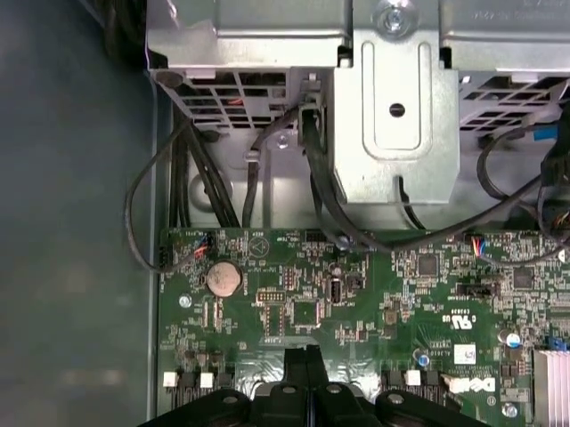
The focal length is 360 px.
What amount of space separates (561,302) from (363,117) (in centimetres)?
18.2

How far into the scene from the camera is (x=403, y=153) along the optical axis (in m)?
0.13

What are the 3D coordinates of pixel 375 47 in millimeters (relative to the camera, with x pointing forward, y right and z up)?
(135, 35, 65)

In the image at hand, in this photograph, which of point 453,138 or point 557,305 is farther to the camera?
point 557,305

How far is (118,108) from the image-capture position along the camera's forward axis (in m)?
0.17

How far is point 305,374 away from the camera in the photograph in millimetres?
127

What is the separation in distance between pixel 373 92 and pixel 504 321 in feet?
0.55

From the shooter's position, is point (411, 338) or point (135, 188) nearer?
point (135, 188)

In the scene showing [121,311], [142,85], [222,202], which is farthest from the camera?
[222,202]

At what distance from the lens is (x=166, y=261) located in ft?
0.68

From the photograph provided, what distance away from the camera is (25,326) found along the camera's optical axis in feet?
0.35

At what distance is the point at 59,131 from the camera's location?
0.400ft

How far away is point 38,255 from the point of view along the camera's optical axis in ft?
0.37

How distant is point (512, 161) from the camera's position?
0.756 feet

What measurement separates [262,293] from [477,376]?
0.456ft

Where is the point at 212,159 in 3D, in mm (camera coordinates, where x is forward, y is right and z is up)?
(233, -47, 38)
